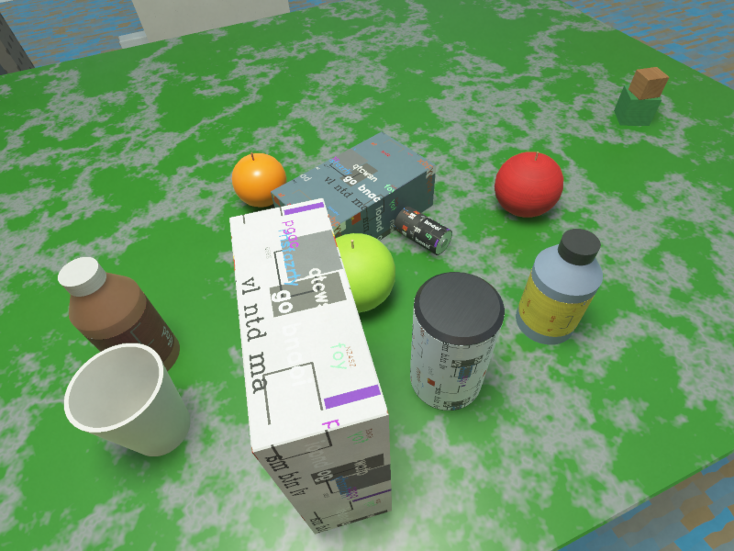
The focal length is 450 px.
1. Between the box at pixel (365,186) and the cup at pixel (122,395), how far is it (centimeters)?
31.4 centimeters.
2. quick q: the battery at pixel (423,230) under 100 centimeters from the cam? Return a boolean.
True
3. The box at pixel (365,186) and the can at pixel (453,338): which one is nearer to the camera?
The can.
4. What's the depth of the point at (523,197) in this frame (centimeters)?
50.5 centimeters.
5. Depth of the point at (127,141) from the viewer (centimeters)?
70.1 centimeters.
